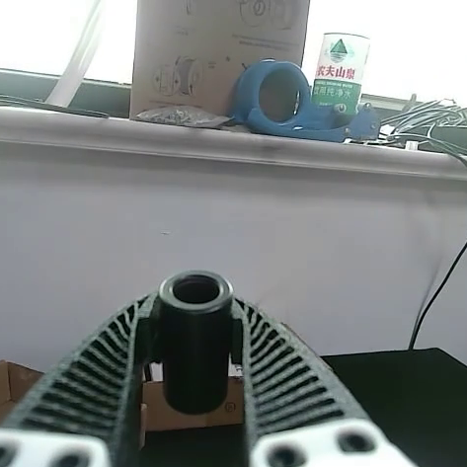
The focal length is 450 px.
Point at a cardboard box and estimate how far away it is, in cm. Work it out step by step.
Pixel: (195, 44)
Opposite edges: (134, 58), (301, 58)
Span in the image = 301 - 134 = 167 px
True span ≈ 19.6 cm
Distance from the camera = focal length × true span / span in the image = 450 × 19.6 / 167 = 52.8 cm
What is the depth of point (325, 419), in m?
0.08
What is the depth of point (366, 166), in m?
0.53
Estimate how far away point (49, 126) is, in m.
0.41
